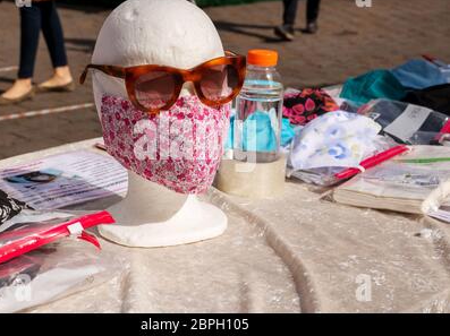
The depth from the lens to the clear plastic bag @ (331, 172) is 145.6 centimeters.
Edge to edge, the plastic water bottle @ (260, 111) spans 6.1 centimeters.
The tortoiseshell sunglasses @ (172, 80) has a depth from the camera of 119.7 centimeters.
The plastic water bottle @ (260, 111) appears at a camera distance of 150.7 centimeters.
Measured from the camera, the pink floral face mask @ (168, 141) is 122.1 centimeters away.
